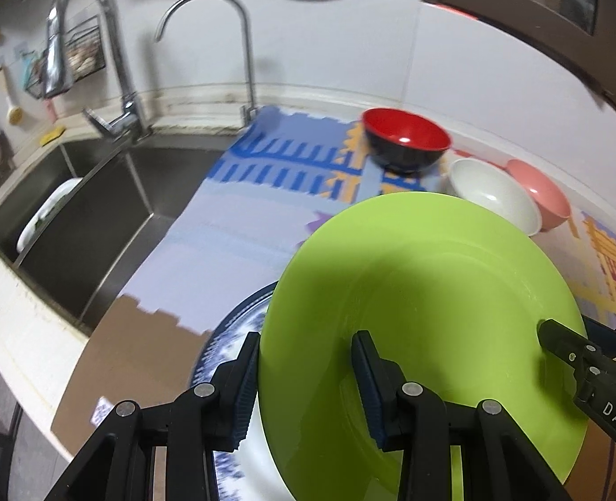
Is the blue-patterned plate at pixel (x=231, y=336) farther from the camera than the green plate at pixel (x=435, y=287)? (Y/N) Y
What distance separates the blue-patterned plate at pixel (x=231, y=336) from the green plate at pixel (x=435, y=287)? ~13.7 cm
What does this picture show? It shows black grippers at a large green plate above a kitchen counter, with a few bowls, another plate and a sink around it.
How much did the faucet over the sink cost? The photo can't tell me what the faucet cost.
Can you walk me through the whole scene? This is a kitchen counter with a metal sink and faucets on the left and a patterned covering over the worktop. Black gripper fingers reach in from the bottom and right edges, around a big green plate in the foreground, with a blue and white plate partly hidden beneath it. Farther back are a bowl that is red inside and dark outside, a white bowl and a pink bowl.
